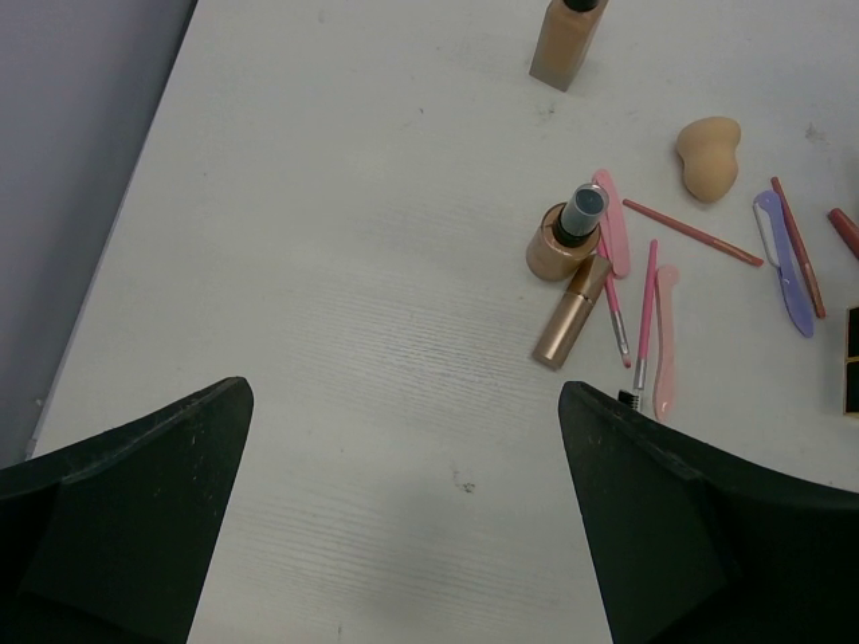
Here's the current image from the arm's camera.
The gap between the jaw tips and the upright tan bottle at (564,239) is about 186 mm.
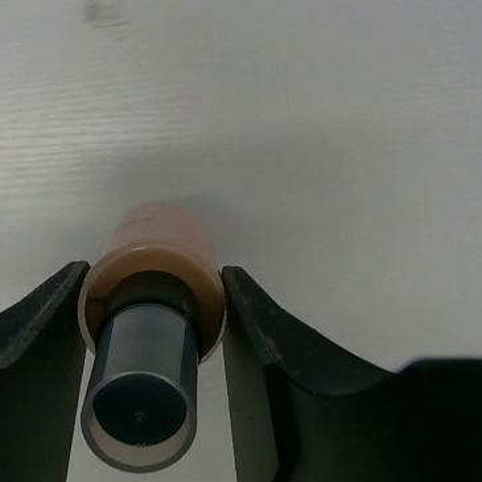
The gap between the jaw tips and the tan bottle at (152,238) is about 29 mm.
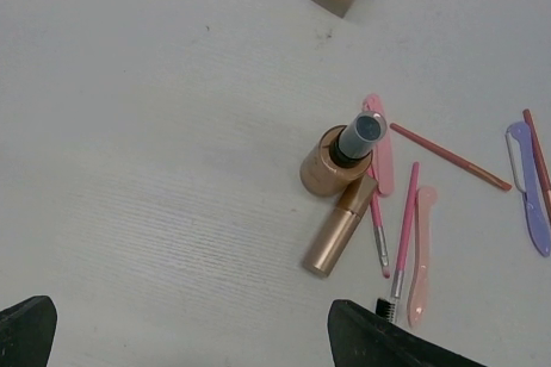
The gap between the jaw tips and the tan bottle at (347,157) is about 176 mm.
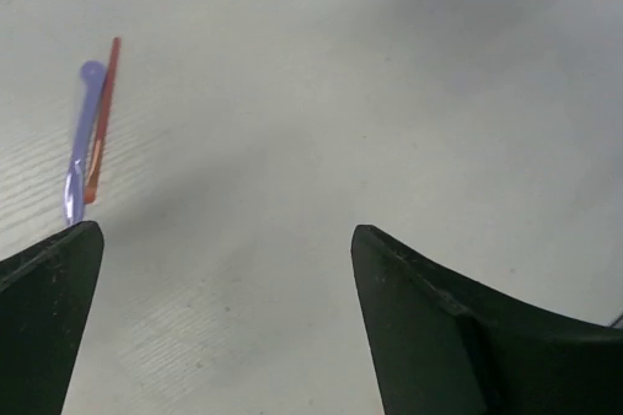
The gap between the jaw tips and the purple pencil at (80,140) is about 175 mm.
